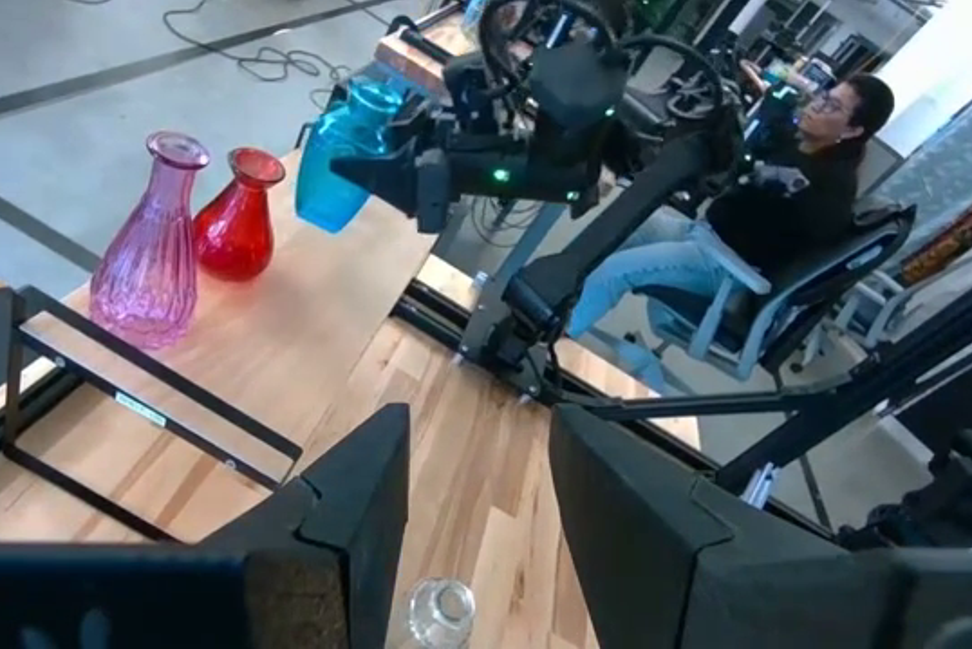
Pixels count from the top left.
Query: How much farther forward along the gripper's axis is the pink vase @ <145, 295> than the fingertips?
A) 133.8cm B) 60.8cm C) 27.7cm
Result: C) 27.7cm
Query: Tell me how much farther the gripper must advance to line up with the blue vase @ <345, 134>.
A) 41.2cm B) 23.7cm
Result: A) 41.2cm
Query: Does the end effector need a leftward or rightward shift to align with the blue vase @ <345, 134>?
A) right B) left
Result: B) left
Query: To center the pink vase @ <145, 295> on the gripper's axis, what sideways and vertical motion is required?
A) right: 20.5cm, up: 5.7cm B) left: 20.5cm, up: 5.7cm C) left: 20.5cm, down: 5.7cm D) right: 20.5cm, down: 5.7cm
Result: C) left: 20.5cm, down: 5.7cm
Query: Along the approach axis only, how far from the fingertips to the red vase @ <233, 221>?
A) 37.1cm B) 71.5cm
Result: A) 37.1cm
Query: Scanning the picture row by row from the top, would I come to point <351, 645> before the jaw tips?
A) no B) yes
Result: A) no
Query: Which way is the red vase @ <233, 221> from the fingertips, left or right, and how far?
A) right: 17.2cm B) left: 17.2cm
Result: B) left: 17.2cm
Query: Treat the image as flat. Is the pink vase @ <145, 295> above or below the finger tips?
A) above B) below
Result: A) above
